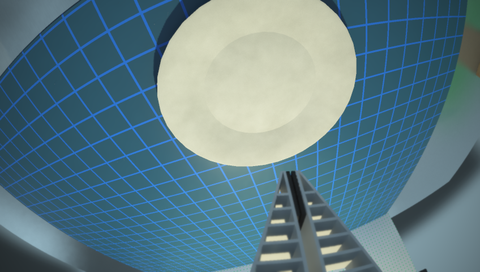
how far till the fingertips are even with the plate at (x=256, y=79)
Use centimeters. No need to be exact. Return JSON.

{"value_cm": 17}

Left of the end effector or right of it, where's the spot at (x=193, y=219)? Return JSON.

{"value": "left"}

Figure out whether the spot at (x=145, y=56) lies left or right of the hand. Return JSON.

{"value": "left"}

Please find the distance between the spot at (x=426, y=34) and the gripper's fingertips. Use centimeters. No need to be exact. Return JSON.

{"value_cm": 38}

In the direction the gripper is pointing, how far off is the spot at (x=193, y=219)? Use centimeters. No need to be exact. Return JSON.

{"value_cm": 20}

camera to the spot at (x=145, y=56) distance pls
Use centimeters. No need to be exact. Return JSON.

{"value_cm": 23}

